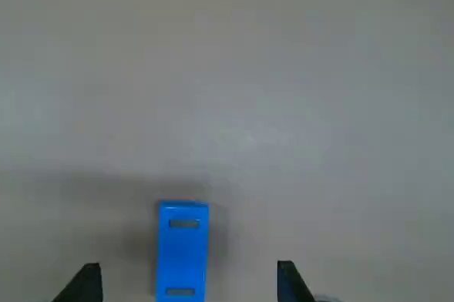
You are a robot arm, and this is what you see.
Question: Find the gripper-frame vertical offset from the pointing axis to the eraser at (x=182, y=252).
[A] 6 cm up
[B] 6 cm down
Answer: B

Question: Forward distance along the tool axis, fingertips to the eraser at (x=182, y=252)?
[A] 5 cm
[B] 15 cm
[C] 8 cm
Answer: B

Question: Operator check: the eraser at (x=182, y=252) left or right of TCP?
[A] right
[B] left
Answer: B

